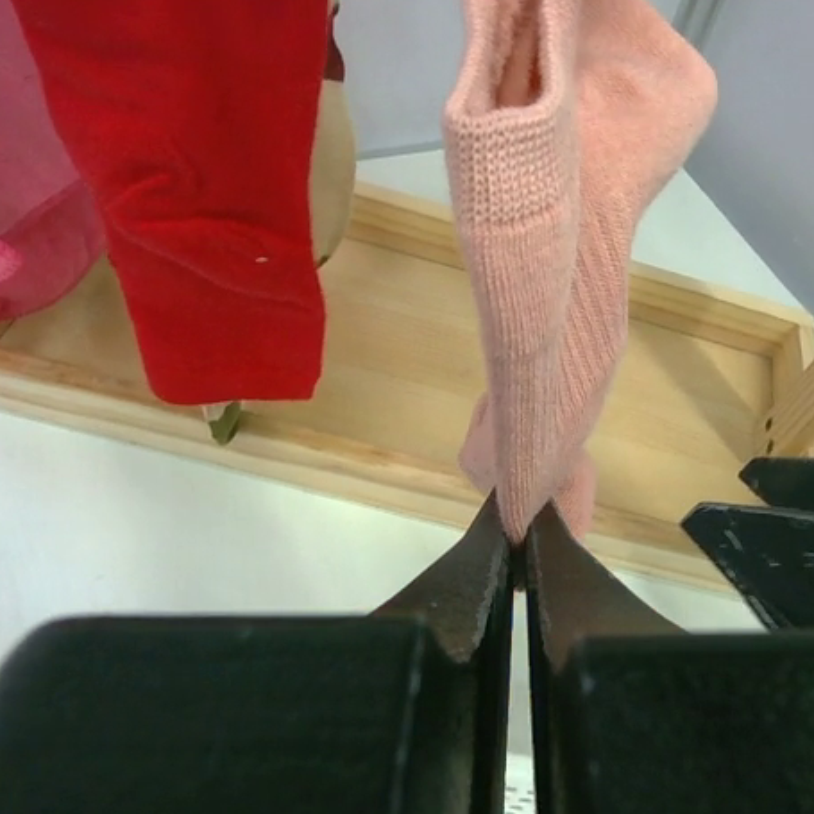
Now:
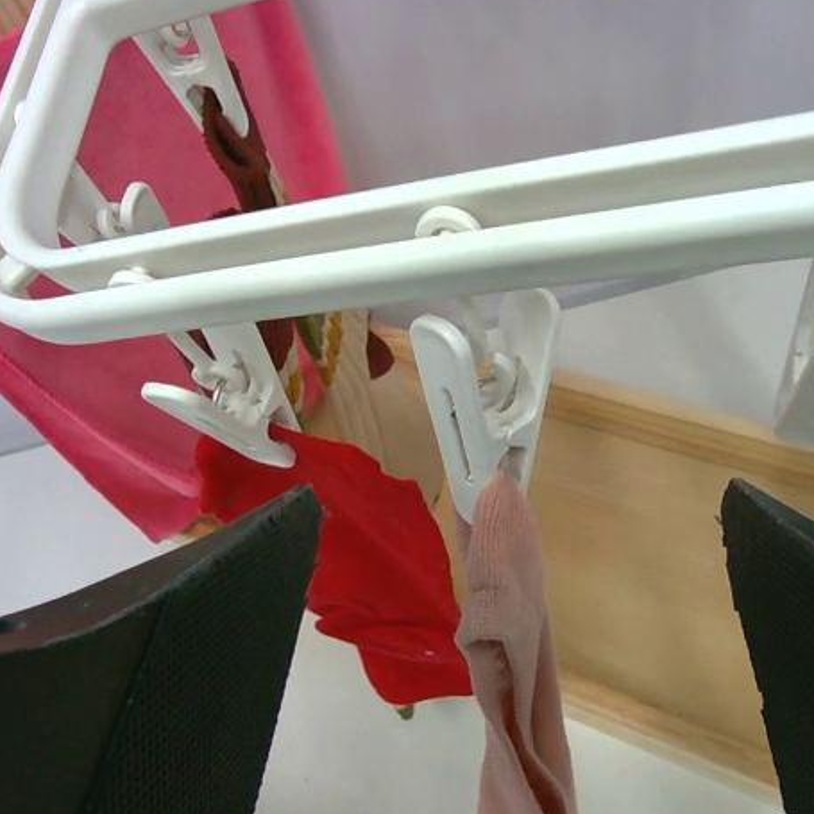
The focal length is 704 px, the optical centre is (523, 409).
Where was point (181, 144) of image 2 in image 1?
out of view
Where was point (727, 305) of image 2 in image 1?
hidden
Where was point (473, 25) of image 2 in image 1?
out of view
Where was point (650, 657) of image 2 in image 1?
hidden
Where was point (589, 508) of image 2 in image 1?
[458, 337]
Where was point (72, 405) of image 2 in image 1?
out of view
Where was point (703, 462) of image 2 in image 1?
hidden
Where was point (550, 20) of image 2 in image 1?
out of view
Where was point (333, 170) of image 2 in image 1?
out of view
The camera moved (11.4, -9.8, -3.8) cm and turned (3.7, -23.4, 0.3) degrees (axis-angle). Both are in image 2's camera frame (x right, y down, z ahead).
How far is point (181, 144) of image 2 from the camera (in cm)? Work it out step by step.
In image 1: out of view, so can't triangulate
Estimated depth ~ 40.6 cm
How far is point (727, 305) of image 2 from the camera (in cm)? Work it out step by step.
In image 1: hidden, so can't triangulate
Estimated depth ~ 66.7 cm
